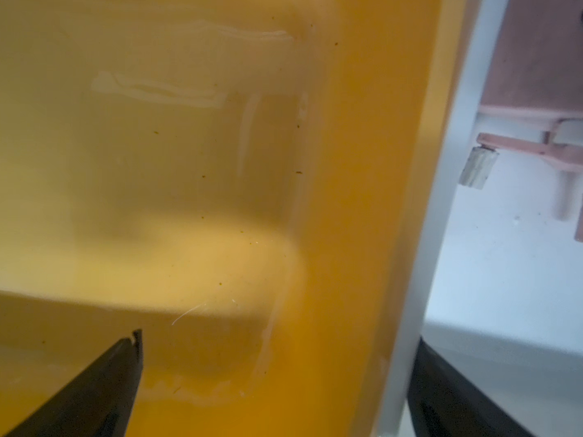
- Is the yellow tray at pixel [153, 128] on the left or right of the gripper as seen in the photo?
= left
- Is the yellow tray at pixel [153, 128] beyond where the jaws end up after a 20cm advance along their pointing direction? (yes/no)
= No.
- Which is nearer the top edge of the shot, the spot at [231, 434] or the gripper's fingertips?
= The gripper's fingertips.
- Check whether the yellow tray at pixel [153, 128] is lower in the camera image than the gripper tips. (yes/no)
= No.
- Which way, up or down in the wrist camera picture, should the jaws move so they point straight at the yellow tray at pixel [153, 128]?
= up
